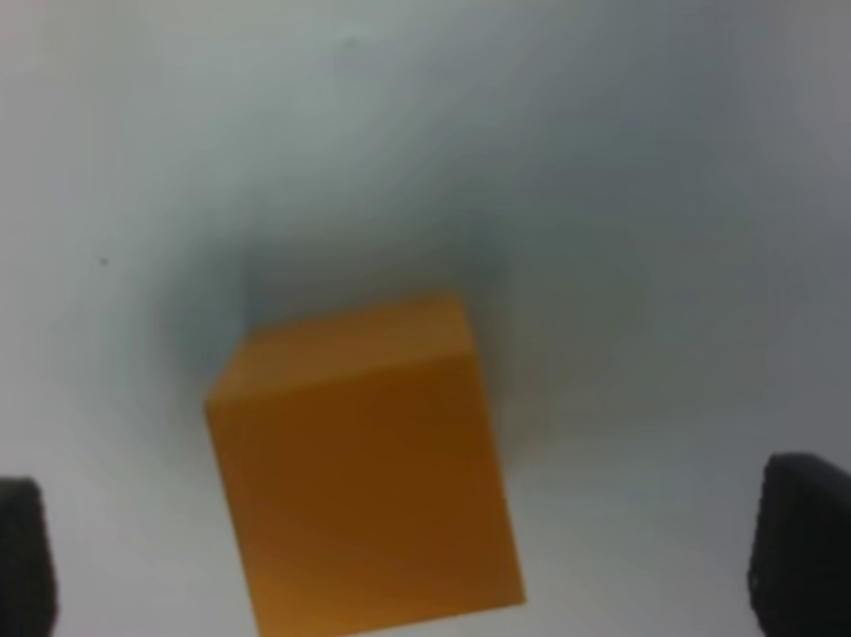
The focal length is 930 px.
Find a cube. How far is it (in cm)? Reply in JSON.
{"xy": [367, 470], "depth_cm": 12.7}
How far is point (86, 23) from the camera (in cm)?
15.5
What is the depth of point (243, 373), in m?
0.138
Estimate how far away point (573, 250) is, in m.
0.159
